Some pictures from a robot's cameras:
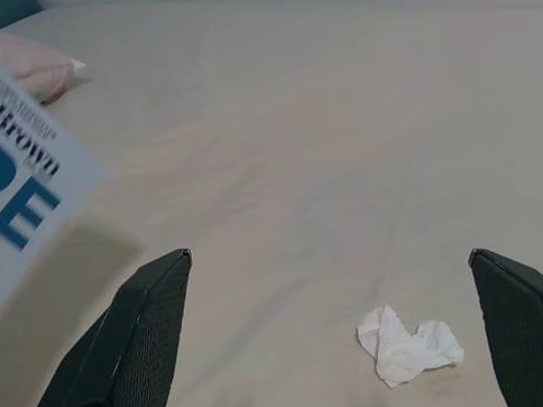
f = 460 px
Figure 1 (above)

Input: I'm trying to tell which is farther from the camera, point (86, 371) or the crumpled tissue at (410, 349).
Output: Of the two, point (86, 371) and the crumpled tissue at (410, 349), the farther is the crumpled tissue at (410, 349).
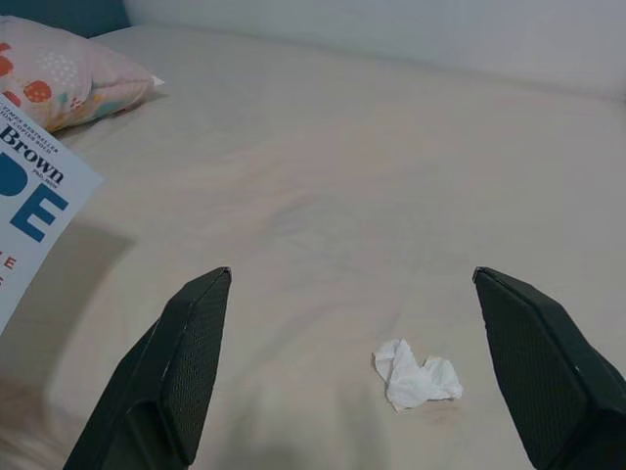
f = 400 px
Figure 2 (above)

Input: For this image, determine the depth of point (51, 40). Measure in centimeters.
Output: Measured from the camera, point (51, 40) is 62.8 cm away.
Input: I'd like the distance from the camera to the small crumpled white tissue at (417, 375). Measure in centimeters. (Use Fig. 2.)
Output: The depth of the small crumpled white tissue at (417, 375) is 30.9 cm.
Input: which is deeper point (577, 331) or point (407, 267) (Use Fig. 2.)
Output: Out of point (577, 331) and point (407, 267), the one further from the camera is point (407, 267).
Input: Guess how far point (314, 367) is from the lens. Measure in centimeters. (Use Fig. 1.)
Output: Point (314, 367) sits 31.1 cm from the camera.
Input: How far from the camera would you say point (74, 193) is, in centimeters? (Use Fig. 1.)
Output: From the lens, point (74, 193) is about 28.6 cm away.
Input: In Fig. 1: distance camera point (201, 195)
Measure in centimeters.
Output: The distance between the lens and point (201, 195) is 48.3 cm.
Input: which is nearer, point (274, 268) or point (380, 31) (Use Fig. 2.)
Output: The nearer to the camera, of point (274, 268) and point (380, 31), is point (274, 268).
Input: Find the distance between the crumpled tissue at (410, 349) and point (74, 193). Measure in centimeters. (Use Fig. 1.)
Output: The distance separating the crumpled tissue at (410, 349) and point (74, 193) is roughly 23.6 cm.
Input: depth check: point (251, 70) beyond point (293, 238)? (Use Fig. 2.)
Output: yes
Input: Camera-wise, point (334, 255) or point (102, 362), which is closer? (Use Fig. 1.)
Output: Looking at point (334, 255) and point (102, 362), what sits nearer the lens is point (102, 362).
